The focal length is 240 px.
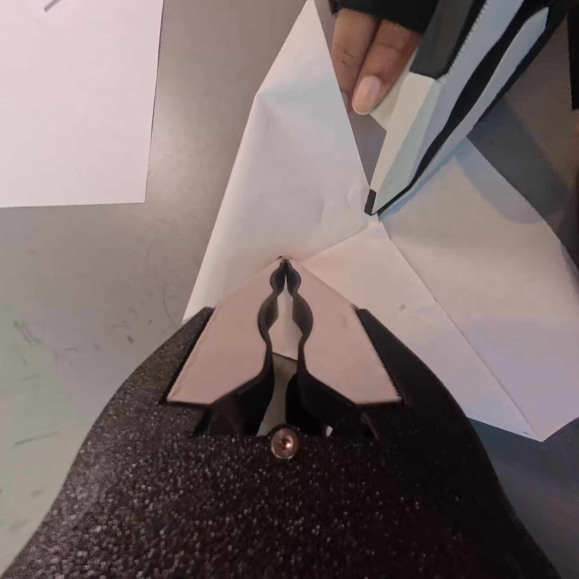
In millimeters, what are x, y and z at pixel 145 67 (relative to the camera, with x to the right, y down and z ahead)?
(-110, -169, 185)

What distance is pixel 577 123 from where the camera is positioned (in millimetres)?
153

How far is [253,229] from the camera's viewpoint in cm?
15.9

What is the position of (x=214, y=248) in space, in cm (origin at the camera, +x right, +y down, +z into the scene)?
(-4.9, -2.7, 15.9)

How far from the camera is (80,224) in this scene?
16.8 centimetres

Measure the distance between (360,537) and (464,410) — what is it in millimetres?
129

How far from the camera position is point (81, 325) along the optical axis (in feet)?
0.513

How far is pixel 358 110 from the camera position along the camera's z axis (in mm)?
123

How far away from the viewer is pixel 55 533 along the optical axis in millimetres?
42

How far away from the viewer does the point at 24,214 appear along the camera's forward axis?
0.564 ft

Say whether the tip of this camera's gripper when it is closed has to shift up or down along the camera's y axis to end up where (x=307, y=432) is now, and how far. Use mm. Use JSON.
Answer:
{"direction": "down", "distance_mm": 96}

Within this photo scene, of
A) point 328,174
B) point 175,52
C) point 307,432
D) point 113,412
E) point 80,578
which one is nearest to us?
point 80,578

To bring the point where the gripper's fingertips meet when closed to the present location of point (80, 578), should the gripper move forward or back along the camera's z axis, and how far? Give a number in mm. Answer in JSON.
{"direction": "back", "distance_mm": 116}

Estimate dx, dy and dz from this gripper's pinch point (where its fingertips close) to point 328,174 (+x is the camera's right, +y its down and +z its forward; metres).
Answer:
(0.026, -0.062, 0.009)

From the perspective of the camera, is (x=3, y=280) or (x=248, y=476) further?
(x=3, y=280)

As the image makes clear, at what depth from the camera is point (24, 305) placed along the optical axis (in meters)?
0.161

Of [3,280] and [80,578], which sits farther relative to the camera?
[3,280]

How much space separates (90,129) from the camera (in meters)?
0.180

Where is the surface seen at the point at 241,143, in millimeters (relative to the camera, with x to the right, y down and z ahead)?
(-34, -102, 169)

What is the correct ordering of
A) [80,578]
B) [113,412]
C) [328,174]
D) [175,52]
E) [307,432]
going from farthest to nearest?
[175,52], [328,174], [307,432], [113,412], [80,578]

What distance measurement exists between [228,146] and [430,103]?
125mm

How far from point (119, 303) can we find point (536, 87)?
30.6 centimetres

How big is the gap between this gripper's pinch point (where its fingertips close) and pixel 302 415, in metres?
0.088

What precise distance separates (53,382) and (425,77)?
0.251 m

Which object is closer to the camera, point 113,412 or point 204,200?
point 113,412

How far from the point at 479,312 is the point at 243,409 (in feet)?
0.474

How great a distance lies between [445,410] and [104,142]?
0.824ft
